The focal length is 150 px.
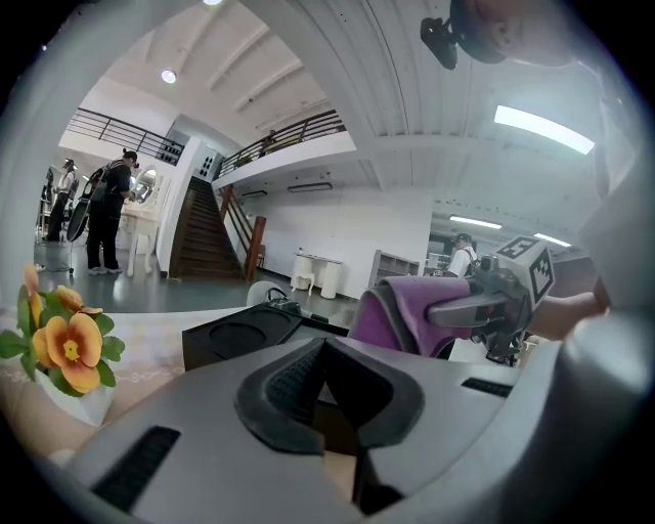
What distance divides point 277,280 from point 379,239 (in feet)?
7.699

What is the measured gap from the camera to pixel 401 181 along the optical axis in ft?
8.658

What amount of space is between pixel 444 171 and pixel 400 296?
10.024 ft

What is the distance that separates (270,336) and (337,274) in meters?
2.787

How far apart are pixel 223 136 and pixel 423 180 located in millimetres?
6210

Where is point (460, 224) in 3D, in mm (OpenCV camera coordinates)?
(3516, -976, 3152)

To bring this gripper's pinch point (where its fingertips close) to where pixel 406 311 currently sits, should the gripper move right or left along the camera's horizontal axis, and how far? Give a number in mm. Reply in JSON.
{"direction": "right", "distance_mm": 83}

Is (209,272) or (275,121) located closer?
(209,272)

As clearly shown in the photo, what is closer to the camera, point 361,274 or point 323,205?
point 361,274

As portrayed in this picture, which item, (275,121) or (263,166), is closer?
(263,166)

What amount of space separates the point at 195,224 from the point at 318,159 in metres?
2.810

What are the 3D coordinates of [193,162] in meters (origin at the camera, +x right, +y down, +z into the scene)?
(-1.819, -1.421, 1.572)

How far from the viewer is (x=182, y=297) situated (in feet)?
4.402

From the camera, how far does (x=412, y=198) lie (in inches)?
103.93

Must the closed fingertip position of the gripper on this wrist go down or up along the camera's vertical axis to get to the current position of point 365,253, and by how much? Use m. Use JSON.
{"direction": "up", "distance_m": 0.239}

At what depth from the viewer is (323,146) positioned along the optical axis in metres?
2.164

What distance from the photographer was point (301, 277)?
3.130 meters

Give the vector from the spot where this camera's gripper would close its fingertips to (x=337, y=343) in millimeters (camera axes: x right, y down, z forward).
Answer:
(2, 2, -12)

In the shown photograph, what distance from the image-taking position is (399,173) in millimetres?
2422

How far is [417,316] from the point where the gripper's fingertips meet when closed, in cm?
10.9

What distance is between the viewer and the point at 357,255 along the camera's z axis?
10.162 feet

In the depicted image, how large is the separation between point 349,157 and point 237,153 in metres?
4.111

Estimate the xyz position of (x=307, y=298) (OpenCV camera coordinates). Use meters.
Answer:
(-0.276, 0.641, 2.715)

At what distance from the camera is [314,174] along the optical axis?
10.382 ft

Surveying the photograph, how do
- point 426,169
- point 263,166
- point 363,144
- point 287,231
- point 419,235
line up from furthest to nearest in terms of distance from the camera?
point 287,231
point 263,166
point 419,235
point 426,169
point 363,144

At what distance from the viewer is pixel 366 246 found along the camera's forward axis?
301.9 cm

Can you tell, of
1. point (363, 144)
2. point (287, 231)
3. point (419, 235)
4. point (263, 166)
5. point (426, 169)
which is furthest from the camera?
point (287, 231)
